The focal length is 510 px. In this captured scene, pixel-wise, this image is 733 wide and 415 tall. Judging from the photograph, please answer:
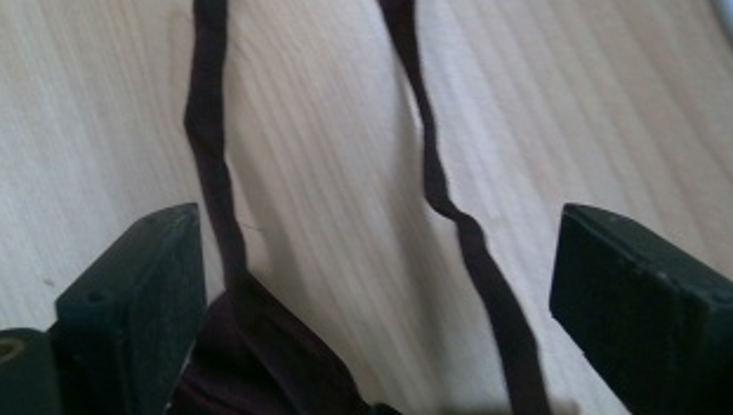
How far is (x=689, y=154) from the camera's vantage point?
0.478 feet

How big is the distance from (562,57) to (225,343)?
4.71 inches

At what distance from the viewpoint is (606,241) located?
3.36 inches

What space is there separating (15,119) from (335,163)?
94mm

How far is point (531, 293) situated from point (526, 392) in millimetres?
26

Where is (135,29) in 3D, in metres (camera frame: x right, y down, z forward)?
(-0.067, -0.052, 0.145)

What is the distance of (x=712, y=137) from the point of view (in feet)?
0.479

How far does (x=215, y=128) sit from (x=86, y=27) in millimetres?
49

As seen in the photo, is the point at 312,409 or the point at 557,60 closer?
the point at 312,409

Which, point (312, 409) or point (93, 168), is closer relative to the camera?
point (312, 409)

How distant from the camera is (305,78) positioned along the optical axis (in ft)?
0.476

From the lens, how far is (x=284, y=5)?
146 millimetres

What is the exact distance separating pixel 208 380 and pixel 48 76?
0.099 metres

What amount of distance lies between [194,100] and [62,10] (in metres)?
0.048

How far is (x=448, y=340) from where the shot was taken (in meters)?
0.142

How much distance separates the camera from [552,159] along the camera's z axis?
14.5 centimetres

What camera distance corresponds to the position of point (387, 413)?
0.134m

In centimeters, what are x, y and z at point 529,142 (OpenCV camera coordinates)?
(4.5, -1.8, 14.5)

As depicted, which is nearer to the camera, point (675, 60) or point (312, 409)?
point (312, 409)

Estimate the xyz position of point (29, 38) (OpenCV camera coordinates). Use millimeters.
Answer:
(-99, -50, 144)

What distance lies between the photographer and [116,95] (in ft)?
0.472
